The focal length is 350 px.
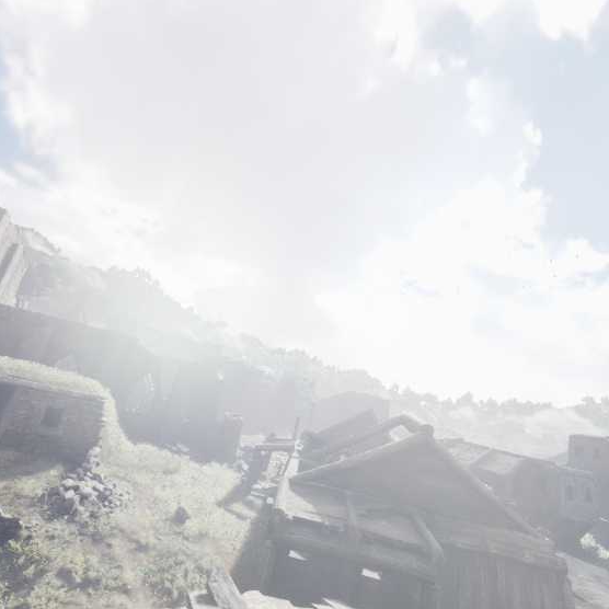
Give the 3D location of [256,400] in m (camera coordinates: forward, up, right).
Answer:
(53.03, -14.47, -7.29)

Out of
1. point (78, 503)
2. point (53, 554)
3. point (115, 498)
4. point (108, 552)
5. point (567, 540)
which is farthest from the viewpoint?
point (567, 540)

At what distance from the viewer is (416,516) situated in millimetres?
11714

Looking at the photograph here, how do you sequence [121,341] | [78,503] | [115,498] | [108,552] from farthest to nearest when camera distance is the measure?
[121,341] > [115,498] > [78,503] > [108,552]

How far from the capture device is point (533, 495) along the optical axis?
87.3 feet

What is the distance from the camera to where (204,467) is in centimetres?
2228

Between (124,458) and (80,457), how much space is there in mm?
2294

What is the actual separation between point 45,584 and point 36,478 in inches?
214

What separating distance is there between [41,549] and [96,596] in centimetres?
227

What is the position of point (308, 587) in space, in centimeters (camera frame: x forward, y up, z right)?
(1139, -900, 10)

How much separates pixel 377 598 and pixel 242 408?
41462 mm

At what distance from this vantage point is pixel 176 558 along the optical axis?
470 inches

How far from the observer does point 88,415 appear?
16504 mm

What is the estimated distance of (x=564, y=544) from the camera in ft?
91.0

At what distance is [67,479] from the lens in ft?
44.1

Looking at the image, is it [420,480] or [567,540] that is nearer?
[420,480]

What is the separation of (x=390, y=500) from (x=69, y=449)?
14132 mm

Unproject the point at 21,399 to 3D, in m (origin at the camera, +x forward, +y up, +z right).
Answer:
(15.42, -4.25, -12.69)

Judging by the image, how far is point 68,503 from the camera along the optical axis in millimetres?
12365

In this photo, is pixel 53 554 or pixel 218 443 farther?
pixel 218 443

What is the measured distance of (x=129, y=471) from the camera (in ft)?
56.3

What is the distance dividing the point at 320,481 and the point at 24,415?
13434mm

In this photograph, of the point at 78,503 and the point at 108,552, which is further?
the point at 78,503
